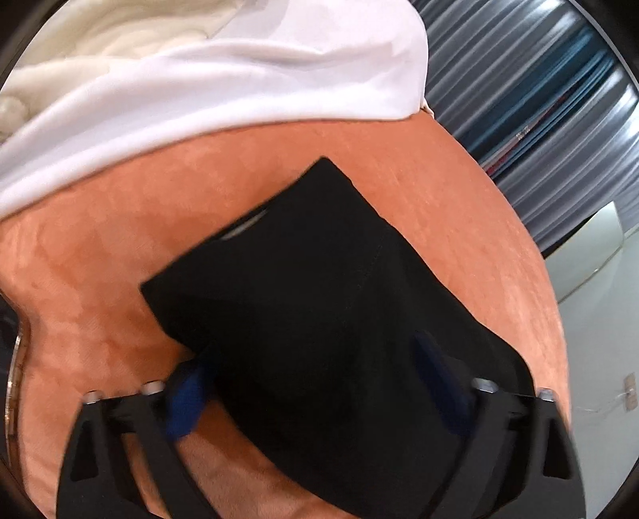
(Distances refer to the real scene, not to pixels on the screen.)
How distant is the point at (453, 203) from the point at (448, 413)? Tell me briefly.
About 450mm.

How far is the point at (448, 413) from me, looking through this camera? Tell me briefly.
Somewhere near 72mm.

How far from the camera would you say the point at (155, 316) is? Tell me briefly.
I'd say 110mm.

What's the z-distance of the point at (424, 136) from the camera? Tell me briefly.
It's roughly 650mm from the lens.

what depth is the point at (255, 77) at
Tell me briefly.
Close to 222mm.

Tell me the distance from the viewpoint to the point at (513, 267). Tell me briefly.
The camera is 475mm from the point at (513, 267).

